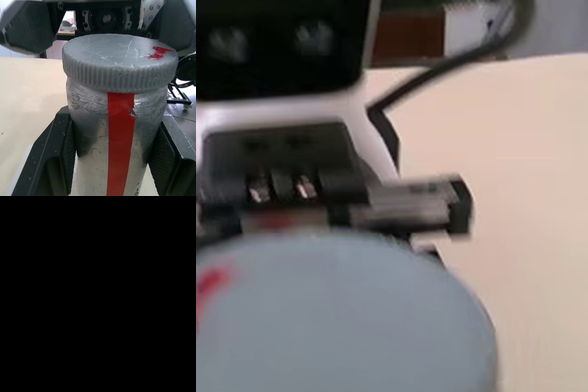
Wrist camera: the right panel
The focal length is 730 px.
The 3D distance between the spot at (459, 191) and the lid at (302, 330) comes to 8 centimeters.
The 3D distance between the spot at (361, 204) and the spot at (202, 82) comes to 4 centimeters.
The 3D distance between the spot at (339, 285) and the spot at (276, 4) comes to 7 centimeters.
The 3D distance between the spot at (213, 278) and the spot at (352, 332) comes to 2 centimeters.
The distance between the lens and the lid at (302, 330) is 9 centimeters.
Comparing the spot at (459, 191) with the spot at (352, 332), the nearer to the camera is the spot at (352, 332).
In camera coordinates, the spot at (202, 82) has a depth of 15 centimeters.
